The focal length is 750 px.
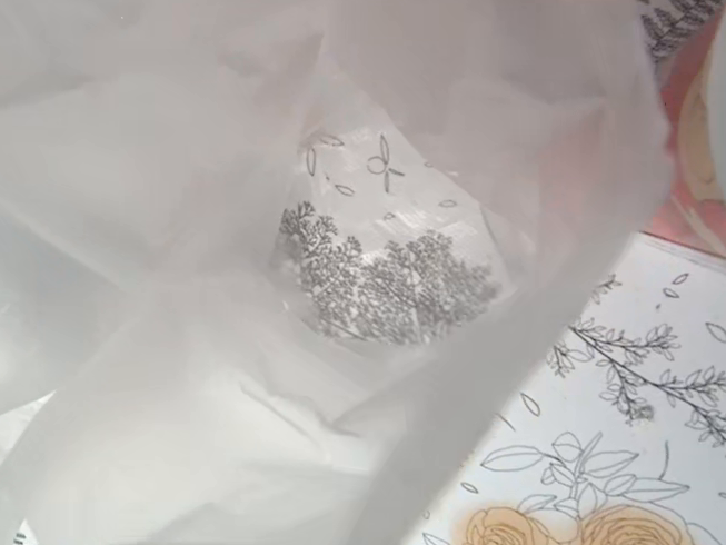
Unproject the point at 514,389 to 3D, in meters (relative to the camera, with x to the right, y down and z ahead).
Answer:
(0.049, 0.039, 0.317)

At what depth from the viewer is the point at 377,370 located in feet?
1.055

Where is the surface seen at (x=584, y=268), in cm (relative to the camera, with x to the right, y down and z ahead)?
(7.1, -0.3, 31.3)

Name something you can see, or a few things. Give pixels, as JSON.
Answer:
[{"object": "plastic carrier bag", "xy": [57, 119]}]

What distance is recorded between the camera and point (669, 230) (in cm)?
31.2

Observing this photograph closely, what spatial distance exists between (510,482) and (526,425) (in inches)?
0.83

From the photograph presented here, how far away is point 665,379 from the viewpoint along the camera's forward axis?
12.60 inches

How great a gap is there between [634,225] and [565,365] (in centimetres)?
5.3

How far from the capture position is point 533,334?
0.316m

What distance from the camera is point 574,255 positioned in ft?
1.026

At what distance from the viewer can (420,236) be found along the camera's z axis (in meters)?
0.318

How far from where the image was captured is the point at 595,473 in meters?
0.323

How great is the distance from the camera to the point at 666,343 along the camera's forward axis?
0.319 meters
